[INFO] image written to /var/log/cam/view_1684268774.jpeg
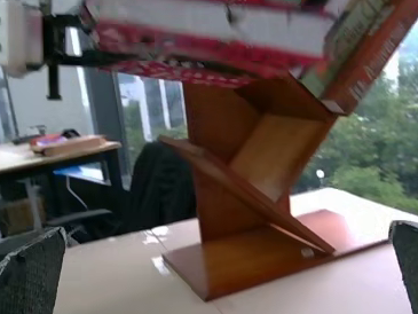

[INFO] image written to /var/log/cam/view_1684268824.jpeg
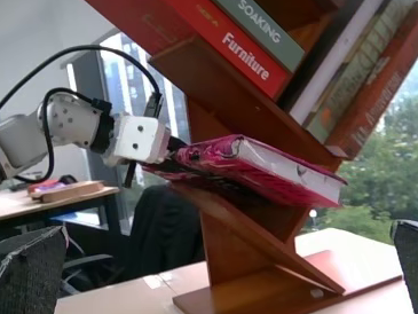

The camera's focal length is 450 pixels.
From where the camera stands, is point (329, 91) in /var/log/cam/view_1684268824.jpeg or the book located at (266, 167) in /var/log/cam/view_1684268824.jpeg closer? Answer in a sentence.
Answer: Comparing how far point (329, 91) in /var/log/cam/view_1684268824.jpeg and the book located at (266, 167) in /var/log/cam/view_1684268824.jpeg are from the camera, the nearer is the book located at (266, 167) in /var/log/cam/view_1684268824.jpeg.
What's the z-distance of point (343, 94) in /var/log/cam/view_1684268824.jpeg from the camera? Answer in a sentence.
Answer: Looking through the camera, point (343, 94) in /var/log/cam/view_1684268824.jpeg is about 51.3 cm away.
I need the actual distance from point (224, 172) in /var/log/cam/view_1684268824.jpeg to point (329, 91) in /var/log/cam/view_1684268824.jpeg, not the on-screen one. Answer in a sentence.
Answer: The distance separating point (224, 172) in /var/log/cam/view_1684268824.jpeg and point (329, 91) in /var/log/cam/view_1684268824.jpeg is roughly 15.4 cm.
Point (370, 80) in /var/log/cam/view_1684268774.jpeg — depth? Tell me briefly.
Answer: The depth at point (370, 80) in /var/log/cam/view_1684268774.jpeg is 47.4 cm.
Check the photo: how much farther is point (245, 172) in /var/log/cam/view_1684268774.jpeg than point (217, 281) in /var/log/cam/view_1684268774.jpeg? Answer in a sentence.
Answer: Point (245, 172) in /var/log/cam/view_1684268774.jpeg is more remote from the camera than point (217, 281) in /var/log/cam/view_1684268774.jpeg by 8.6 cm.
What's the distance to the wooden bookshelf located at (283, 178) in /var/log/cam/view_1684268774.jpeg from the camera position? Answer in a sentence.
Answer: Seen from the camera, the wooden bookshelf located at (283, 178) in /var/log/cam/view_1684268774.jpeg lies at a depth of 52.3 cm.
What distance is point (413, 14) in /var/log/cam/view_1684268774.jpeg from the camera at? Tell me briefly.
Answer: The depth of point (413, 14) in /var/log/cam/view_1684268774.jpeg is 47.8 cm.
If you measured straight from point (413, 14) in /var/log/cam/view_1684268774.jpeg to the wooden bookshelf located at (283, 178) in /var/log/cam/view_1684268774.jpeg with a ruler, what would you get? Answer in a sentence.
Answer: The vector from point (413, 14) in /var/log/cam/view_1684268774.jpeg to the wooden bookshelf located at (283, 178) in /var/log/cam/view_1684268774.jpeg has a length of 21.6 cm.
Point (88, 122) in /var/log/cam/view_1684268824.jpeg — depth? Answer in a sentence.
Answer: The image puts point (88, 122) in /var/log/cam/view_1684268824.jpeg at a depth of 48.7 cm.
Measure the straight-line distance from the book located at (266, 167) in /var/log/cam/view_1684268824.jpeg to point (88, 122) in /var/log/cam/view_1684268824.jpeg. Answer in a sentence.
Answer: Measured point to point, the book located at (266, 167) in /var/log/cam/view_1684268824.jpeg and point (88, 122) in /var/log/cam/view_1684268824.jpeg are 20.1 cm apart.
